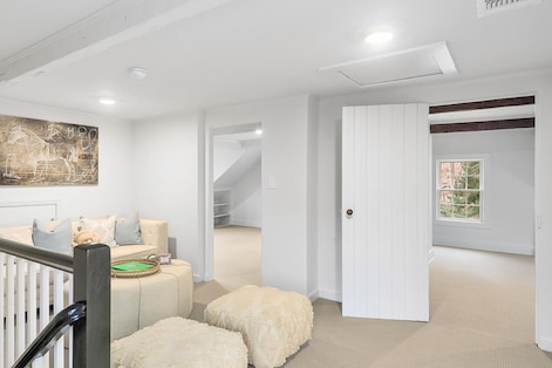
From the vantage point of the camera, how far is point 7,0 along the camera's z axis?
5.27 ft

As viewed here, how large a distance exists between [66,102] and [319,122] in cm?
285

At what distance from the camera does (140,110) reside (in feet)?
13.9

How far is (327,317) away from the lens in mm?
3407

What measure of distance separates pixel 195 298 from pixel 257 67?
251 cm

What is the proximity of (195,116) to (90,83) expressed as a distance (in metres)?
1.48

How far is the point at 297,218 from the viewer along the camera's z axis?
3717mm

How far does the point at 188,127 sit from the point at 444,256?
4.83 meters

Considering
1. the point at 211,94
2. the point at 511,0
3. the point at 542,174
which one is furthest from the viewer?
the point at 211,94

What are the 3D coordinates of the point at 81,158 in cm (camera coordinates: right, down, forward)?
(-251, -32, 427)

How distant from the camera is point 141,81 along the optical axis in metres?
3.01

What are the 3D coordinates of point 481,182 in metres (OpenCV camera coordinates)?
(3.78, -0.03, 7.03)

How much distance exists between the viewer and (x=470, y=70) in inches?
118

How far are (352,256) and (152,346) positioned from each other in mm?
2195

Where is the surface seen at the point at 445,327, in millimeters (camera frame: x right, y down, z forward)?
(1488, 1277, 3295)

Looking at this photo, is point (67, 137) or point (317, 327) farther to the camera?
point (67, 137)

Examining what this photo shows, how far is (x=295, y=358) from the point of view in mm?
2589

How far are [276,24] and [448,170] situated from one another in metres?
6.46

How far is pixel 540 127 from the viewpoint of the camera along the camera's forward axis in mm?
2959

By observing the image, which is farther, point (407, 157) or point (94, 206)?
point (94, 206)

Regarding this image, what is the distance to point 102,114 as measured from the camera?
445cm

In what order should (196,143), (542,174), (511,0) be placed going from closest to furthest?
(511,0) < (542,174) < (196,143)

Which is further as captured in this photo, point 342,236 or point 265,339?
point 342,236
